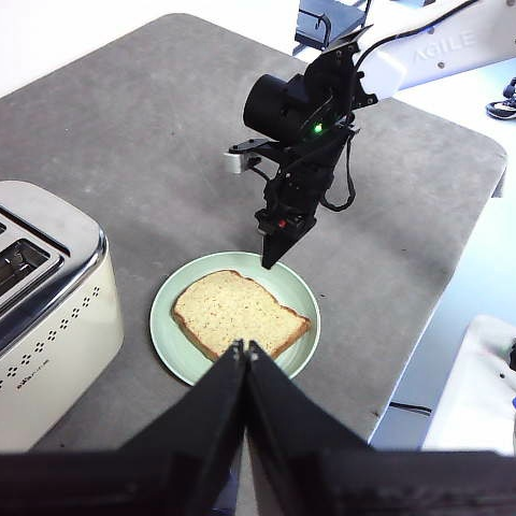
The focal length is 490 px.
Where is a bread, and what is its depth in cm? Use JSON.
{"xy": [226, 306], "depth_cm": 59.9}
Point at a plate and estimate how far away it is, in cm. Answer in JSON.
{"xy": [180, 355], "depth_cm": 55.6}
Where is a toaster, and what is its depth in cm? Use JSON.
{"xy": [1, 354], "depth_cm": 36.0}
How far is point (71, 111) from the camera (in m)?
0.857
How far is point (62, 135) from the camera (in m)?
0.810
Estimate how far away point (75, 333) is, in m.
0.434
